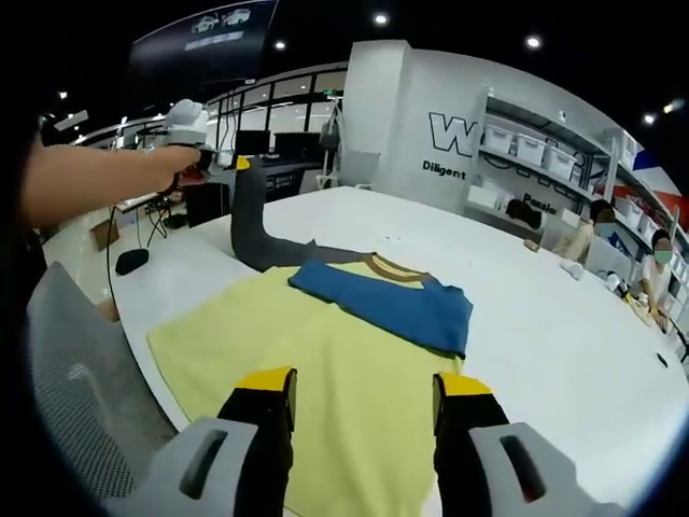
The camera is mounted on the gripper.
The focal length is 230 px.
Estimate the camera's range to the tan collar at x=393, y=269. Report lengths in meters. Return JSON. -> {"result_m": 0.443}
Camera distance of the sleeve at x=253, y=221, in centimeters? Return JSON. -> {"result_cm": 39.7}
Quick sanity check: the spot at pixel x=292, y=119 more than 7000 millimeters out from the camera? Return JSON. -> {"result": false}
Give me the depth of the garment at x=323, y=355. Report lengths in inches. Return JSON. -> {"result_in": 9.8}
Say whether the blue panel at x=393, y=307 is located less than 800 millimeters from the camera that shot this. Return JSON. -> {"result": true}
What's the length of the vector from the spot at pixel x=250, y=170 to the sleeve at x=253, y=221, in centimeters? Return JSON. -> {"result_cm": 9.8}
